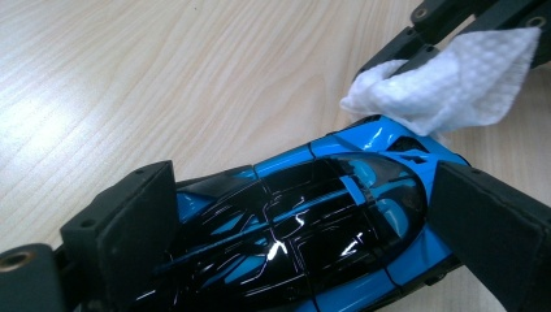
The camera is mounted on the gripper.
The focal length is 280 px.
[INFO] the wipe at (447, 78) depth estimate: 11 cm.
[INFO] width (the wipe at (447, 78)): 3 cm.
